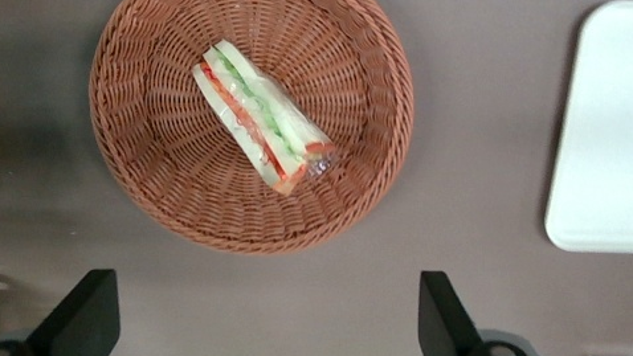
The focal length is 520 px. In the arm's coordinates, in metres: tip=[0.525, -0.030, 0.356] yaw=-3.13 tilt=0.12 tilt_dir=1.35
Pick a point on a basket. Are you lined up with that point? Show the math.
Basket: pixel (137, 53)
Where the gripper would land: (305, 70)
Error right in the image ≈ -0.156 m
Error up in the image ≈ 0.018 m
Image right, in the arm's axes = (cos(yaw), sin(yaw)) = (cos(-3.13), sin(-3.13)) = (-1.000, -0.012)
Image up, in the arm's axes = (-sin(yaw), cos(yaw)) = (0.012, -1.000)
Move = error right * image right + error up * image up = -0.156 * (-1.000, -0.012) + 0.018 * (0.012, -1.000) = (0.156, -0.016) m
Target = tip + move = (0.525, -0.030) + (0.156, -0.016) = (0.681, -0.046) m
Distance to move = sqrt(0.156^2 + (-0.016)^2) = 0.157 m
Lined up (within 0.02 m)? 0.157 >= 0.02, so no
